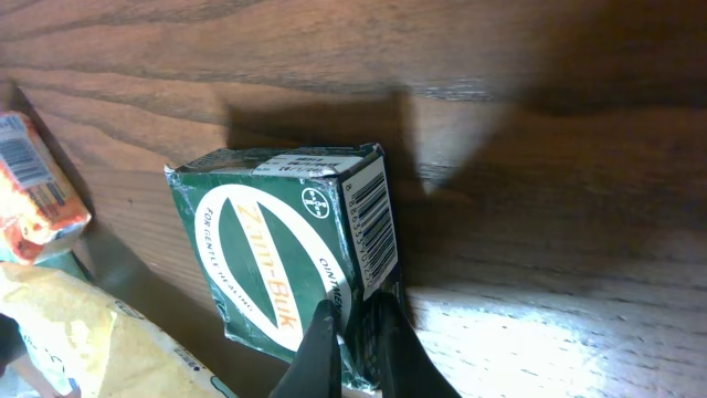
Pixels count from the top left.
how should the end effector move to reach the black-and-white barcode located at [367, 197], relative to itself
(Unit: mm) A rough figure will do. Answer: right: 4mm, then up: 39mm, then back: 0mm
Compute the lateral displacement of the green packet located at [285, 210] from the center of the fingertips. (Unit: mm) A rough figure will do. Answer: left: 14mm
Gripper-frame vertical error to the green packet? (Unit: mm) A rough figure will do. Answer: up: 36mm
